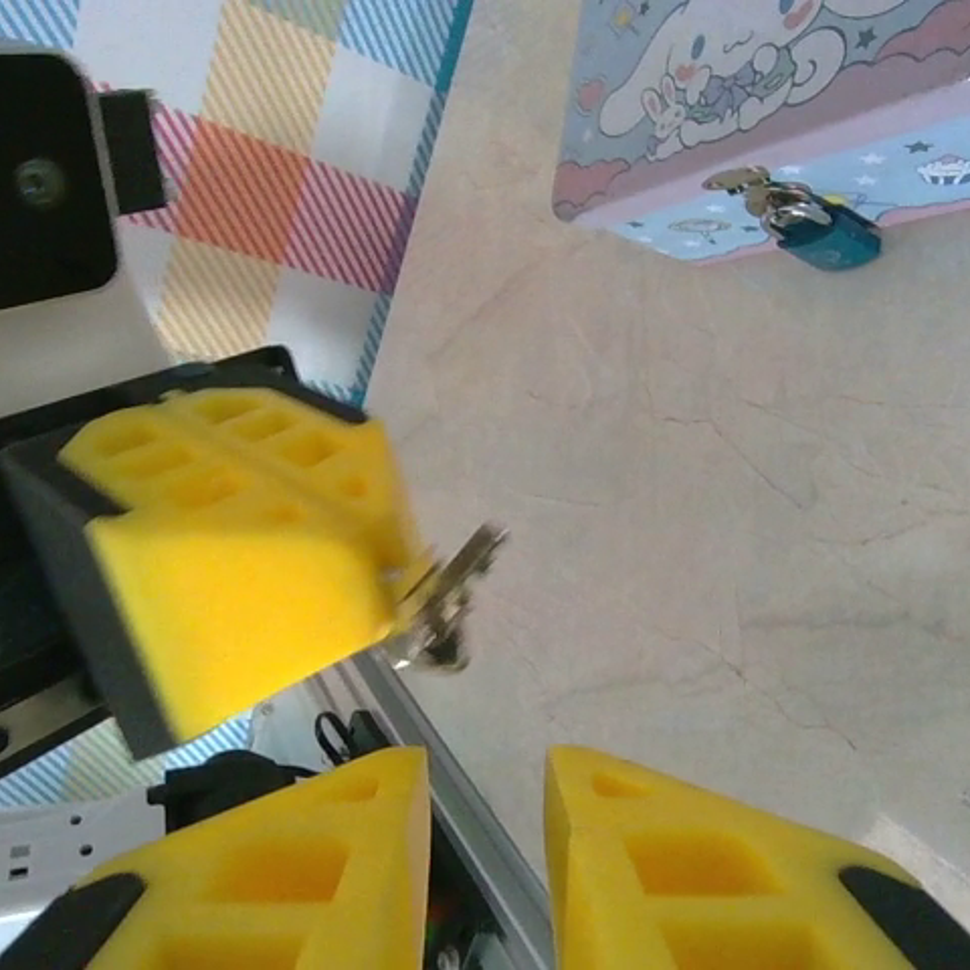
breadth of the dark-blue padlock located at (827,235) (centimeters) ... 2.1
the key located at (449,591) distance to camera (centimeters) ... 10.3
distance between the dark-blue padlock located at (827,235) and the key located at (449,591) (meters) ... 0.227
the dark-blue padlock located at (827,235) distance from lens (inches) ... 10.5
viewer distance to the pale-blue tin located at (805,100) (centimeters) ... 22.1
